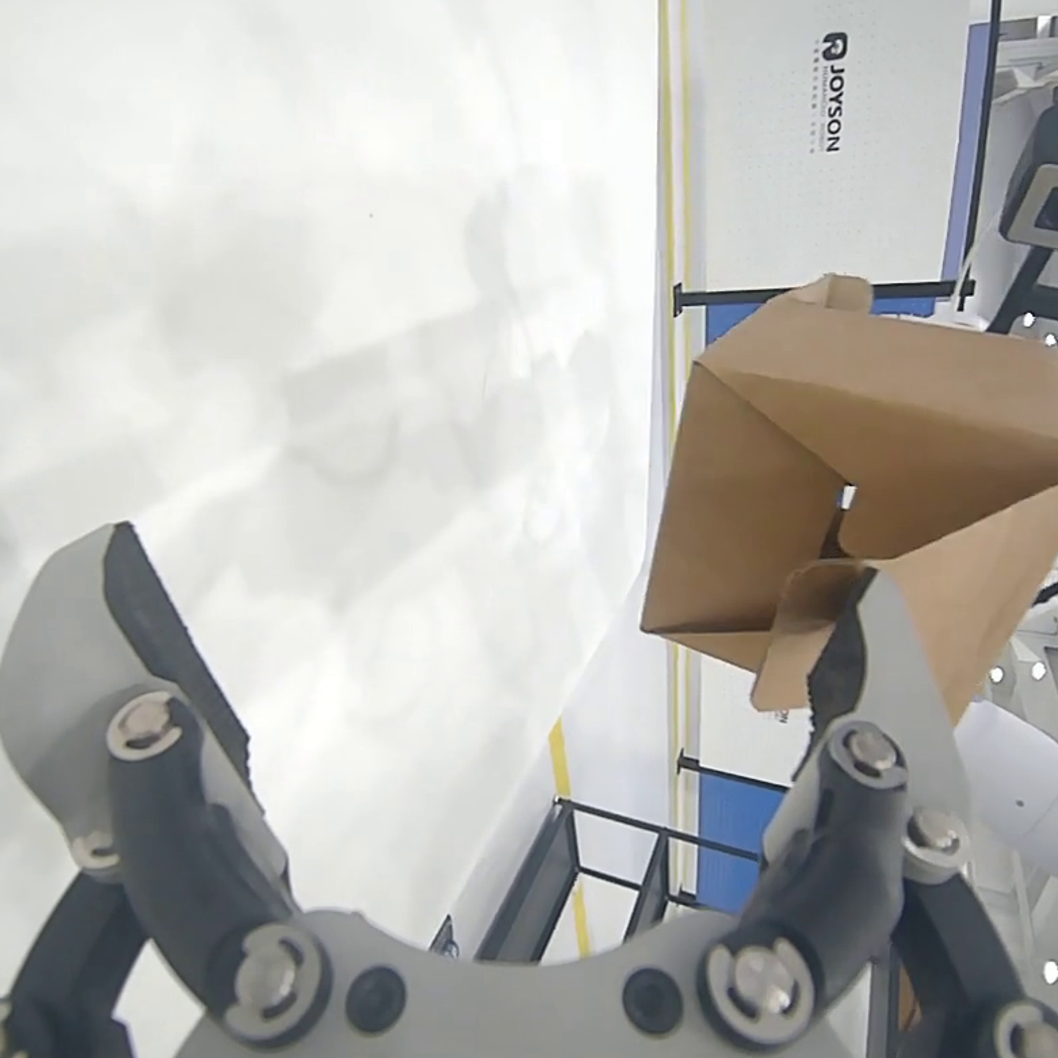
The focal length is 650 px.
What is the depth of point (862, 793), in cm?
7.9
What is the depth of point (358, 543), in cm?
26.4
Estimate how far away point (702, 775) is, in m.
3.869
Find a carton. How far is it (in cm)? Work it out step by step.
Location: (962, 445)
Opposite edges: (674, 447), (1047, 577)
Size in pixels = sqrt((1047 - 674)^2 + (577 - 447)^2) = 395 px
Real size: about 8.3 cm
Depth = focal length * real size / size in pixels = 650 * 8.3 / 395 = 13.7 cm
